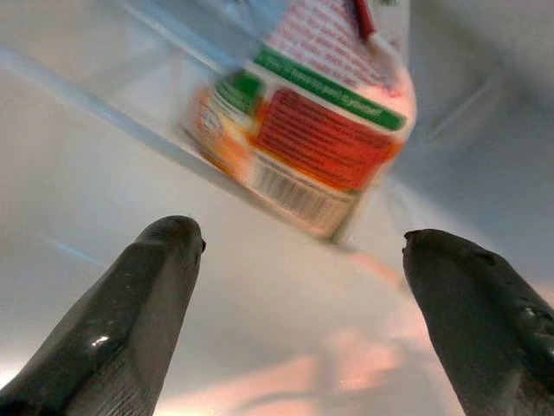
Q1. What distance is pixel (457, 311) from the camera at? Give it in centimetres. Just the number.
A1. 7.7

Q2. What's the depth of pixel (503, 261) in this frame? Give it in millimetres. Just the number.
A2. 75

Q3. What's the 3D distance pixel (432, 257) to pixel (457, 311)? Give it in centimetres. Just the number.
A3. 1.5

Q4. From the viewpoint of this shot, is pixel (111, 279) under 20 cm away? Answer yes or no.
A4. yes

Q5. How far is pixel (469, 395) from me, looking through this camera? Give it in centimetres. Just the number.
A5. 7.2

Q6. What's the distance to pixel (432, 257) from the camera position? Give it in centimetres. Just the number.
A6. 8.7

